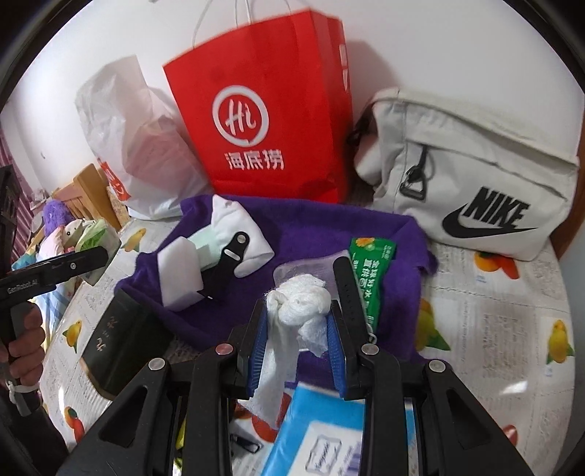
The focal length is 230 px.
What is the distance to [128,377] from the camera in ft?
0.518

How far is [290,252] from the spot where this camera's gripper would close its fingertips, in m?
0.155

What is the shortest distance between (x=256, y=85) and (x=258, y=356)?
0.842ft

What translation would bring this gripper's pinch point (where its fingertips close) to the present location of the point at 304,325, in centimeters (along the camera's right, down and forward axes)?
(0.2, 0.0, -2.4)

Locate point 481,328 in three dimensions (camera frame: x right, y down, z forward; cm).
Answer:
(19.9, 8.7, 17.2)

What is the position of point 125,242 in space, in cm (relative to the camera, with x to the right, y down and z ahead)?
(-36.8, -1.4, 37.9)

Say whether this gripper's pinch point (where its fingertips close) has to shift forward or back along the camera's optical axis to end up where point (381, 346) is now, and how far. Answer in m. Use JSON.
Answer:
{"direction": "forward", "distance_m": 0.044}

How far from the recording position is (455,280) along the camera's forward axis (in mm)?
217

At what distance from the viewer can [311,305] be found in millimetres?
103

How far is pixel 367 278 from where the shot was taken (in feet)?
0.735

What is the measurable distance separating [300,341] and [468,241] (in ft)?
0.804

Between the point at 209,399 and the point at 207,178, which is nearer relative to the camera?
the point at 209,399

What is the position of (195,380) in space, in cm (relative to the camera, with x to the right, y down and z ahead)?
(-3.1, 4.0, 5.5)

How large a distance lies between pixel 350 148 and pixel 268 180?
0.124m

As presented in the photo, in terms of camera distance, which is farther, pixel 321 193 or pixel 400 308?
pixel 321 193

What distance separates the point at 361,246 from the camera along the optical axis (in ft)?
0.825

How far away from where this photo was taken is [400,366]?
0.220 feet

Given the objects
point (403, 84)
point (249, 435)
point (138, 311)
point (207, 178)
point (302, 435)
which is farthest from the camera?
point (207, 178)

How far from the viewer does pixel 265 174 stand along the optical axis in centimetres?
29.8

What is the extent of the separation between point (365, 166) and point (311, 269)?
0.481 ft

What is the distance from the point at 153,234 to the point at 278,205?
0.264 meters

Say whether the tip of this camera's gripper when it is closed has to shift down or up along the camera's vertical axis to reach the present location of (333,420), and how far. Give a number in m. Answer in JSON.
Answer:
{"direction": "down", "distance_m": 0.070}

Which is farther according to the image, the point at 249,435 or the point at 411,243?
the point at 411,243

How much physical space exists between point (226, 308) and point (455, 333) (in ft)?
0.826

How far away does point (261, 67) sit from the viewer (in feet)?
0.599

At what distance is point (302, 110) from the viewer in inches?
8.33

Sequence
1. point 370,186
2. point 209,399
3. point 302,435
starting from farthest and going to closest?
point 370,186 → point 302,435 → point 209,399
